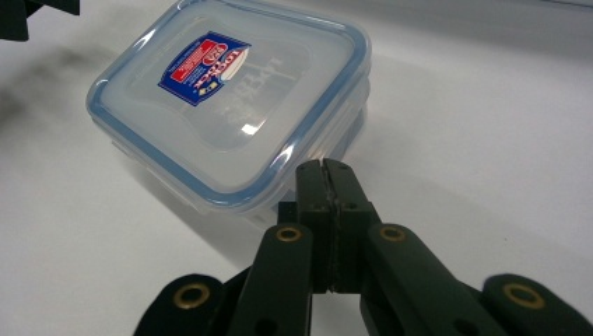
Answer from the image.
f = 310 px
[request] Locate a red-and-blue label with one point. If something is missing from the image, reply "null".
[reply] (202, 69)
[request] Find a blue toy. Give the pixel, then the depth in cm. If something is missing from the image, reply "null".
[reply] null
